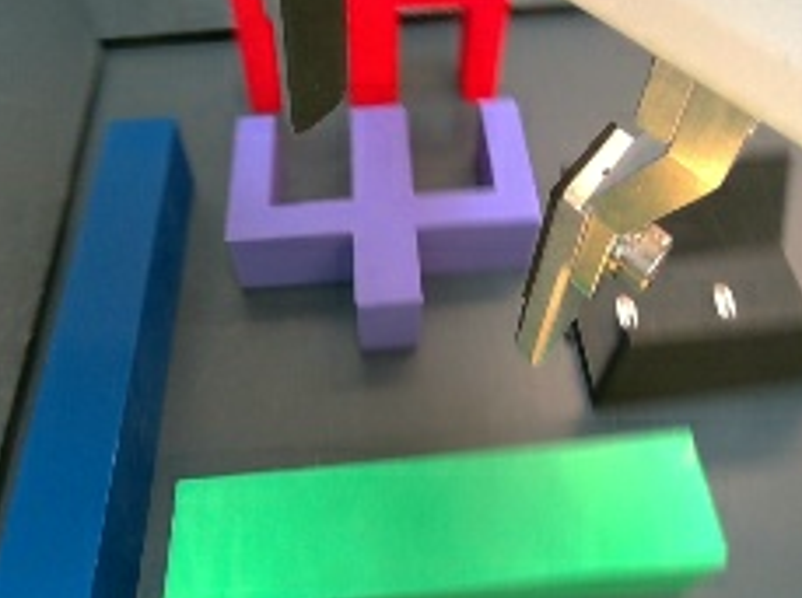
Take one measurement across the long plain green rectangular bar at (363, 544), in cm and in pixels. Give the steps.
Physical size ≈ 19.8 cm
Opposite edges: (168, 565), (712, 508)
Size in pixels = sqrt((712 - 168)^2 + (565 - 508)^2) = 547 px
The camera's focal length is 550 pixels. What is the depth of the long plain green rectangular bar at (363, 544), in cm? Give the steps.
Distance from the camera = focal length * physical size / size in pixels = 550 * 19.8 / 547 = 19.9 cm
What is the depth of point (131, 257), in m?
0.254
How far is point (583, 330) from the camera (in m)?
0.269
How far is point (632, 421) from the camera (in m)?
0.255
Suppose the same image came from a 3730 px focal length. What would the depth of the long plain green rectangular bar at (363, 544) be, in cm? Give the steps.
Distance from the camera = focal length * physical size / size in pixels = 3730 * 19.8 / 547 = 135.0 cm
